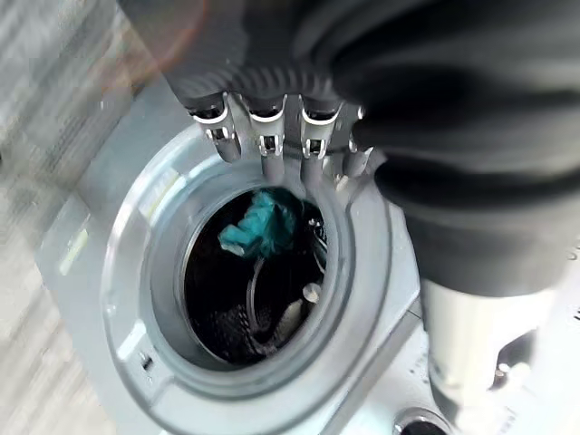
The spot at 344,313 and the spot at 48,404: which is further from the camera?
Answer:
Of the pair the spot at 344,313 and the spot at 48,404, the one farther out is the spot at 48,404.
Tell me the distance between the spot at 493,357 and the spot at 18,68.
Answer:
A string stretched from the spot at 493,357 to the spot at 18,68 would measure 25.6 inches.
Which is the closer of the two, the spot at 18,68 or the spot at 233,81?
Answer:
Comparing the spot at 18,68 and the spot at 233,81, the smaller distance from the camera belongs to the spot at 233,81.
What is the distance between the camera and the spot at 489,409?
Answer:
The estimated depth of the spot at 489,409 from the camera is 2.8 inches.
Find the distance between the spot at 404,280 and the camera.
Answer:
The spot at 404,280 is at a depth of 10.8 inches.
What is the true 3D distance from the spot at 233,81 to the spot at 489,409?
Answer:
The straight-line distance between the spot at 233,81 and the spot at 489,409 is 4.3 inches.
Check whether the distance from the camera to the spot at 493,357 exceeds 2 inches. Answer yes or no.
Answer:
yes
